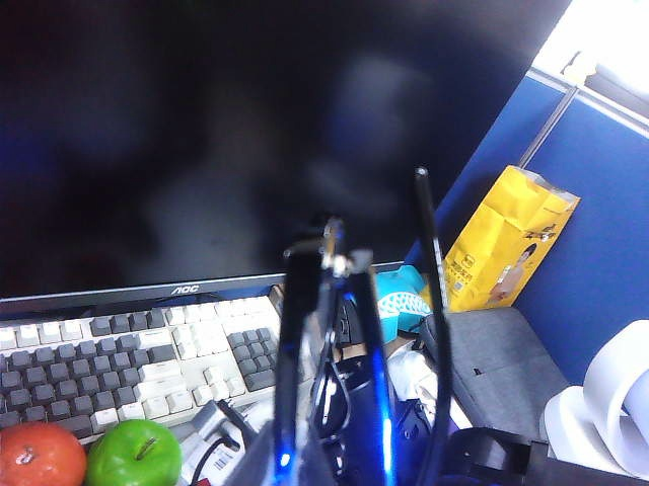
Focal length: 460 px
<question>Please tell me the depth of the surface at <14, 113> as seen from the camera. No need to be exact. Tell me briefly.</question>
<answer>I'd estimate 249 millimetres.</answer>
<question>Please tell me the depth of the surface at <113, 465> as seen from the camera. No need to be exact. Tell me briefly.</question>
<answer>I'd estimate 377 millimetres.</answer>
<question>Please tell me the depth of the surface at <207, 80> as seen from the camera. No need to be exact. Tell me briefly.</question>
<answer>I'd estimate 293 millimetres.</answer>
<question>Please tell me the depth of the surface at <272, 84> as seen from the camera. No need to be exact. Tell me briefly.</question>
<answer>I'd estimate 319 millimetres.</answer>
